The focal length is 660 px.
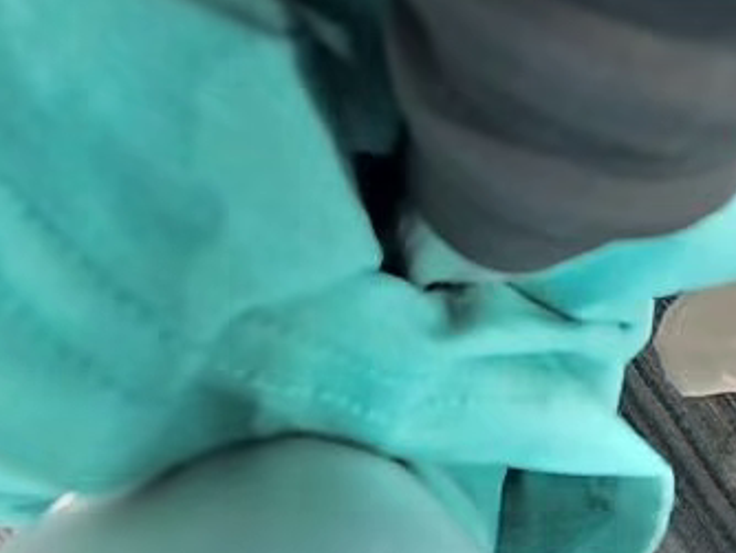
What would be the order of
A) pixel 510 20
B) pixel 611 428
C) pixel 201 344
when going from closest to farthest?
pixel 510 20 < pixel 201 344 < pixel 611 428

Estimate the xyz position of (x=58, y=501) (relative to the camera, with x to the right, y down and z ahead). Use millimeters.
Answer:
(-46, 33, 105)

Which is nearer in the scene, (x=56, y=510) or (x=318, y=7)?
(x=318, y=7)

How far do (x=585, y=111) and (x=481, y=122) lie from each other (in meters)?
0.01

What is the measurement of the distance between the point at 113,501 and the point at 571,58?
88 mm

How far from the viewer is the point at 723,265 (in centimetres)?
10.8

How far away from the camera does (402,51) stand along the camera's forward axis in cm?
7.6

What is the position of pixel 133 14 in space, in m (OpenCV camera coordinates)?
(-0.027, -0.030, 0.075)

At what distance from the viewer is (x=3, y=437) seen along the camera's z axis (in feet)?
0.28

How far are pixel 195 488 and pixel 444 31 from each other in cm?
7.0

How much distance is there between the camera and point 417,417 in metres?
0.10

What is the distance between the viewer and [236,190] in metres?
0.08

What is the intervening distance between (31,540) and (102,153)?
0.207ft

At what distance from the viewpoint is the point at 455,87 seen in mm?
74

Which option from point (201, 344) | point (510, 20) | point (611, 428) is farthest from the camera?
point (611, 428)

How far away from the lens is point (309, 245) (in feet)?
0.28

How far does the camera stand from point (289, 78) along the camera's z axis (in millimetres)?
77

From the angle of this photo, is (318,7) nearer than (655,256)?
Yes

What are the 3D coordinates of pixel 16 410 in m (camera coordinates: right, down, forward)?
(-0.043, 0.016, 0.085)

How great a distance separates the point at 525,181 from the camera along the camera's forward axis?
0.258 feet

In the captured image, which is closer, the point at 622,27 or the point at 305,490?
the point at 622,27

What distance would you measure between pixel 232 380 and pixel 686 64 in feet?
0.22

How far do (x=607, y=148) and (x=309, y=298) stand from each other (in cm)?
4.2
